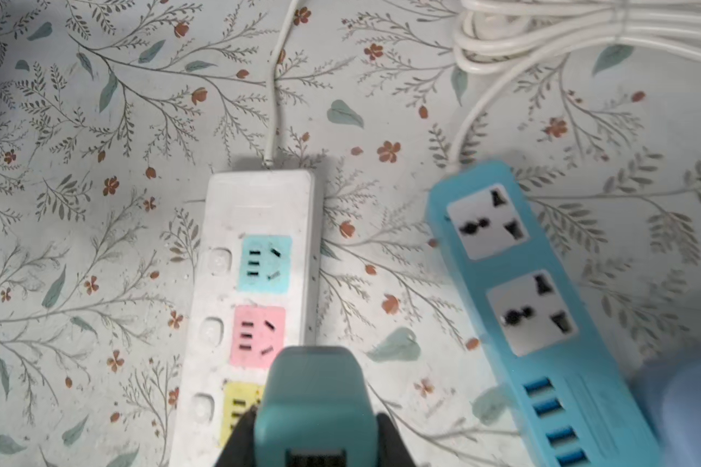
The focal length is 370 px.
Of the blue power strip at (592, 444) and the teal plug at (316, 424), is the blue power strip at (592, 444) the one that isn't nearer the camera?
yes
If rows were numbered upward starting from the bottom edge, which of the blue power strip at (592, 444) or the blue socket block at (266, 249) would be in a lower-numbered row?
the blue power strip
Is pulling the teal plug to the left in the photo a way to move it away from the blue power strip at (592, 444)?
yes
If this camera image were flipped horizontally once, which side of the white power strip at (255, 294) would the blue power strip at (592, 444) be on: left or right?
left
If the photo were a map with north at the top, would the teal plug be north of the blue socket block at (266, 249)?
no
Considering only the white power strip at (255, 294) and the teal plug, is the teal plug in the background or the foreground?
the foreground
